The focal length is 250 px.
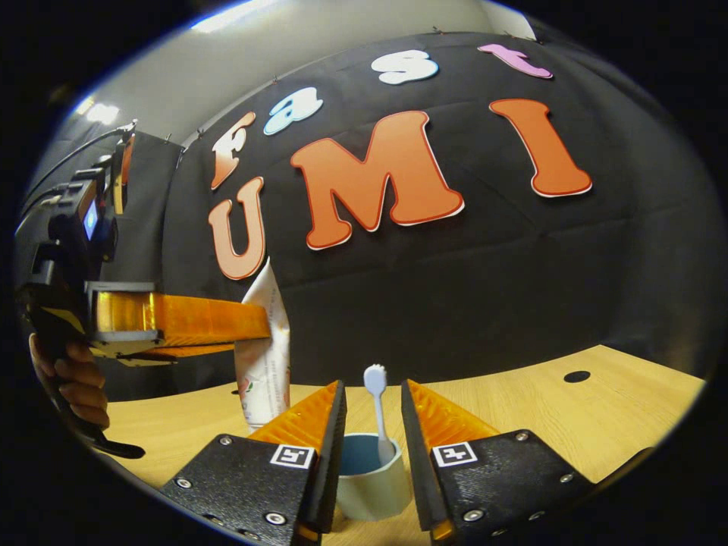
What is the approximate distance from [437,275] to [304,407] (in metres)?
0.414

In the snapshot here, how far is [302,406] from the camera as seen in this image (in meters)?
0.109

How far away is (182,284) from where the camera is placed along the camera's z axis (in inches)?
28.21

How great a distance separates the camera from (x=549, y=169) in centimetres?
34.5

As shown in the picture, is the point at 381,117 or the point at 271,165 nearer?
the point at 381,117

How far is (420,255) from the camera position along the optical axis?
19.00 inches

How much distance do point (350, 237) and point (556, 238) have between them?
0.447m

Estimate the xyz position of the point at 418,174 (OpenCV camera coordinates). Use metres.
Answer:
(0.114, -0.235, 0.460)

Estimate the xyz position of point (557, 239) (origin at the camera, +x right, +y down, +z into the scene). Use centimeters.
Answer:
(38.3, -8.0, 36.2)

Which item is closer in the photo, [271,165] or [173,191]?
[271,165]

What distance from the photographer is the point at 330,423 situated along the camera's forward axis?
92 millimetres

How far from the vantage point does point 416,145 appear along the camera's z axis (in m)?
0.454

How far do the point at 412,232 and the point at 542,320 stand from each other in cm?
34.8

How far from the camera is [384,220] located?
0.504 meters

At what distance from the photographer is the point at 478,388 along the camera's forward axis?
0.375m

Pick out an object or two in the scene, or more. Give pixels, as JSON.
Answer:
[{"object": "white toothbrush", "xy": [377, 409]}, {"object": "wooden desktop", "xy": [564, 409]}, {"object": "pale blue-green cup", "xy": [373, 481]}]

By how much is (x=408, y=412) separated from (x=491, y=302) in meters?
0.399

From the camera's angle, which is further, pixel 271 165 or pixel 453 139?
pixel 271 165
